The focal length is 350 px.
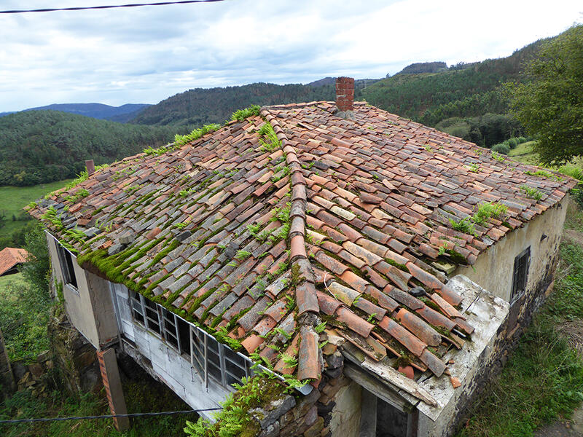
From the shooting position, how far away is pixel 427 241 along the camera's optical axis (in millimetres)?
4875

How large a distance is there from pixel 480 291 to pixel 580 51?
770 inches

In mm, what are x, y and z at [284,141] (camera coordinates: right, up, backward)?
(-136, 1510, -6906)

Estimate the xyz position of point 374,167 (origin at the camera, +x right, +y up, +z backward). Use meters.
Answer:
(1.58, 0.97, -6.71)

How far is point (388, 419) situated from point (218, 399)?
2.85 metres

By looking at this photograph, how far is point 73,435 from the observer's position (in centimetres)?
993

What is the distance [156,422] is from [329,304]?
8726 millimetres

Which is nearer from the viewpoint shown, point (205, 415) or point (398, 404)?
point (398, 404)

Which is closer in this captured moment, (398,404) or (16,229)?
(398,404)

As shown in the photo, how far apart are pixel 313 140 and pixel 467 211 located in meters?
3.25

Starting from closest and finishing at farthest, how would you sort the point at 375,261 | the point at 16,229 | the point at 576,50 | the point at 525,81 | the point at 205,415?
the point at 375,261 → the point at 205,415 → the point at 576,50 → the point at 525,81 → the point at 16,229

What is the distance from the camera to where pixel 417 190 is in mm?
6160

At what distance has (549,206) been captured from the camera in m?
6.87

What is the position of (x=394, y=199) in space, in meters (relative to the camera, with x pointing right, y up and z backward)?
(1.68, 0.31, -5.73)

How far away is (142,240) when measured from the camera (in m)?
6.00

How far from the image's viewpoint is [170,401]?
389 inches

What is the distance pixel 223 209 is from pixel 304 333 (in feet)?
9.72

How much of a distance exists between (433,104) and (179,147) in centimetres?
4786

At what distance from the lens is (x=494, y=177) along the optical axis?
772 centimetres

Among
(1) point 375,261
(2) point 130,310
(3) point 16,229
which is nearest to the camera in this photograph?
(1) point 375,261

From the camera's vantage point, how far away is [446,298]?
4062 mm

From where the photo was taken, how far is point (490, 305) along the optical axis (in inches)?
159
